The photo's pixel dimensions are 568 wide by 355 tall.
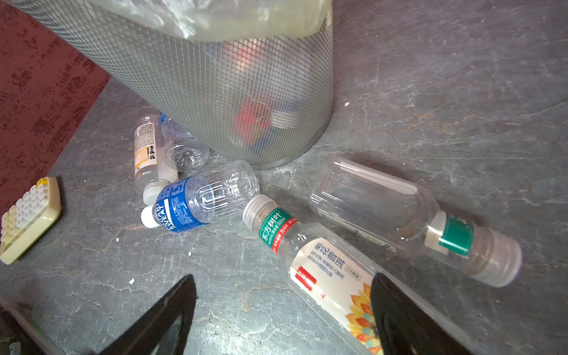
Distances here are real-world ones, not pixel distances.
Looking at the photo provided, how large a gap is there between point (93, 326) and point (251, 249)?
0.261m

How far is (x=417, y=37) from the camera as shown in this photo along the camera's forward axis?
0.296 m

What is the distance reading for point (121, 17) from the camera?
0.105 m

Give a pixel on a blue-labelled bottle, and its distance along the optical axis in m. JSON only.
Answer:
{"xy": [184, 206], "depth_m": 0.238}

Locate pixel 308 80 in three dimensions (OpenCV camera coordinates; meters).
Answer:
(0.028, -0.087, 0.200)

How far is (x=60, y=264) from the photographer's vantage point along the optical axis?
0.353 metres

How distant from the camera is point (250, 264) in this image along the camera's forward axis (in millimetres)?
250

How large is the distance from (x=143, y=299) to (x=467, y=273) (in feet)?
1.226

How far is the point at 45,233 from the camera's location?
0.398 m

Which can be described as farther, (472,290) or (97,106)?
(97,106)

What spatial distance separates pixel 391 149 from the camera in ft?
0.814

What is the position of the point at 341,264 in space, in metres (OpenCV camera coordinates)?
(0.050, 0.071, 0.165)

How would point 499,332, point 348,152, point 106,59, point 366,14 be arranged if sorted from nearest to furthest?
1. point 106,59
2. point 499,332
3. point 348,152
4. point 366,14

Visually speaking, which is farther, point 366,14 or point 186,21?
point 366,14

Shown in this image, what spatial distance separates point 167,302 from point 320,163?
22.6 cm

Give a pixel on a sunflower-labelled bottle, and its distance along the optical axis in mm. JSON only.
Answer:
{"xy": [332, 277], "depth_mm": 162}

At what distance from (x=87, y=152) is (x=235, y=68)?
0.516 metres

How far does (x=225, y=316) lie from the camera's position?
0.236m

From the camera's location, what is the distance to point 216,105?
0.583 ft
